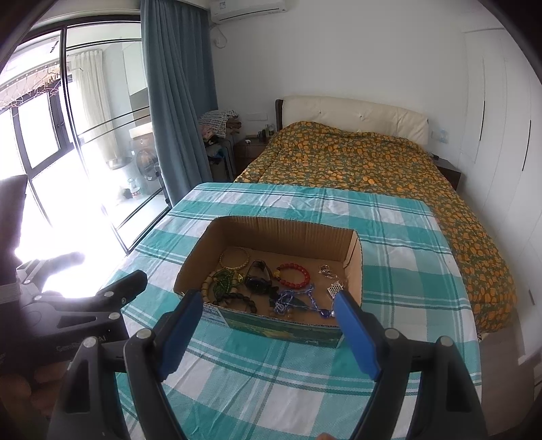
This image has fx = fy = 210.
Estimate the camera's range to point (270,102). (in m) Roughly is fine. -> 2.08 metres
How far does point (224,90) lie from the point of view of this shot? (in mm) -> 2108 millimetres
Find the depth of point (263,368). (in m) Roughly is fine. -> 0.28 metres
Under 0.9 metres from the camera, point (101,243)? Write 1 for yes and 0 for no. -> 0
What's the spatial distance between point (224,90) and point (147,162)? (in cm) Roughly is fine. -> 130 centimetres
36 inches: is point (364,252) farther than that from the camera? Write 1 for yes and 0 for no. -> 0
